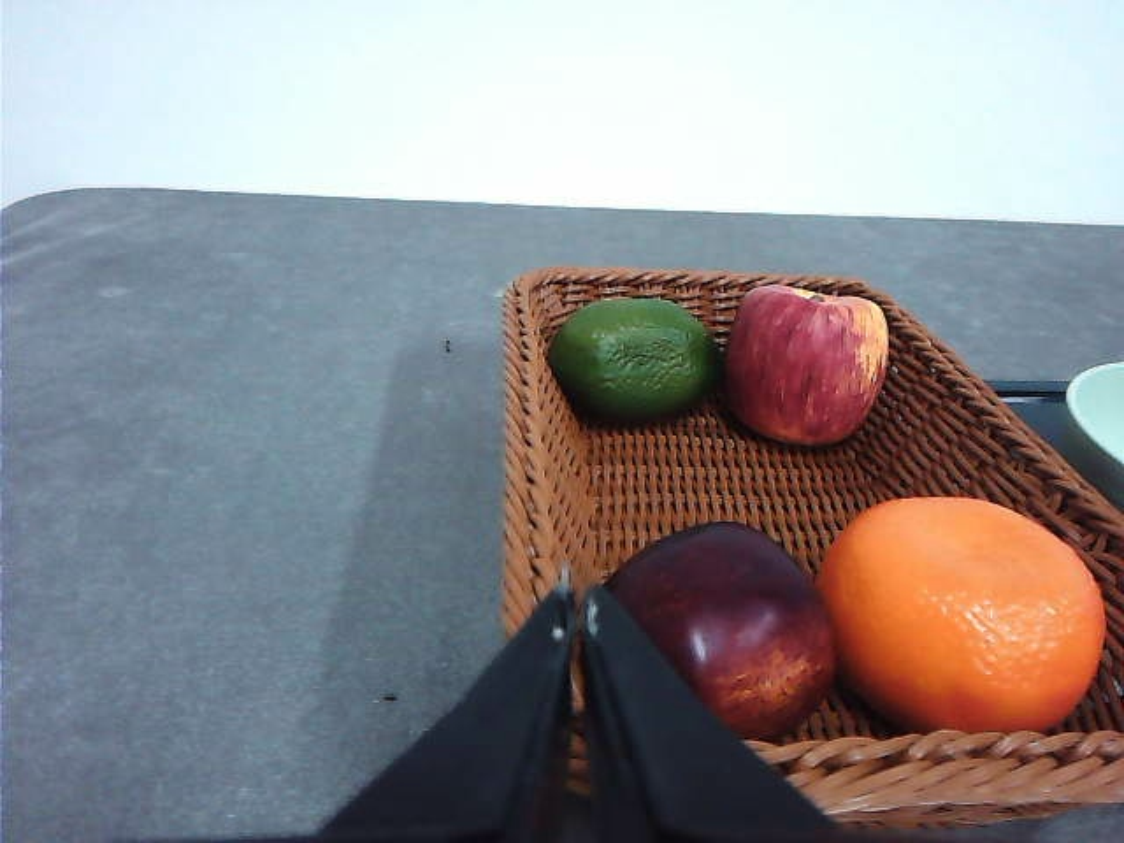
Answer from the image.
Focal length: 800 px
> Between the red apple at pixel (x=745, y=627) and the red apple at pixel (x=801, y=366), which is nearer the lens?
red apple at pixel (x=745, y=627)
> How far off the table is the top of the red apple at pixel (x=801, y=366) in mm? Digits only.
83
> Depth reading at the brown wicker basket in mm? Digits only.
326
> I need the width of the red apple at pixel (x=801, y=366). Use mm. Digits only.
68
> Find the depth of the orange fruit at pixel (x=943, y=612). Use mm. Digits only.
214
